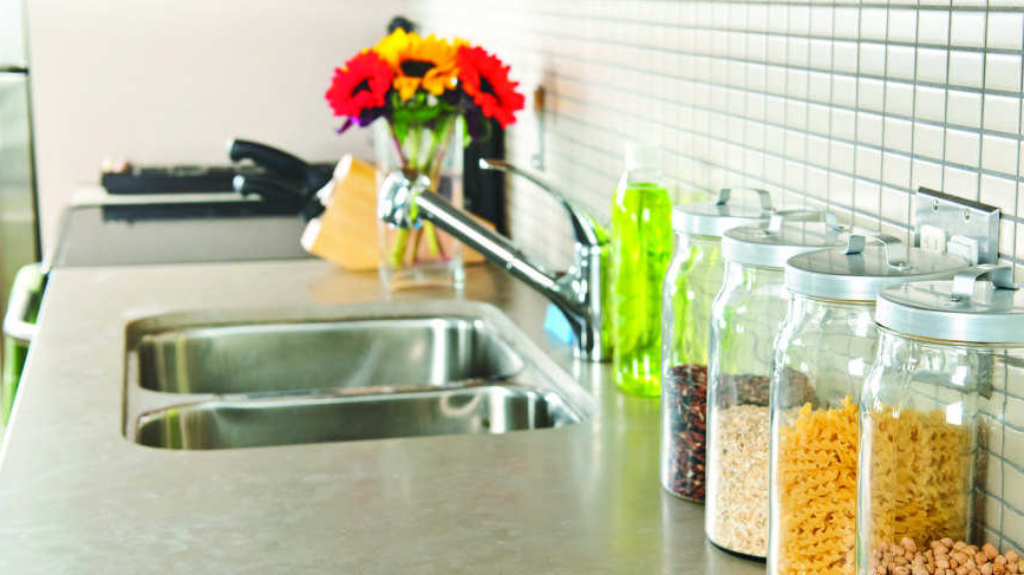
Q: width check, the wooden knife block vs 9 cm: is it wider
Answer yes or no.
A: Yes
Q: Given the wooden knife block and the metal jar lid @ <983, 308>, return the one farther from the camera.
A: The wooden knife block is further.
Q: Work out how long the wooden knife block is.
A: Best guess, 21 cm.
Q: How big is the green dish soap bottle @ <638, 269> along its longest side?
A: I'd guess 24 cm.
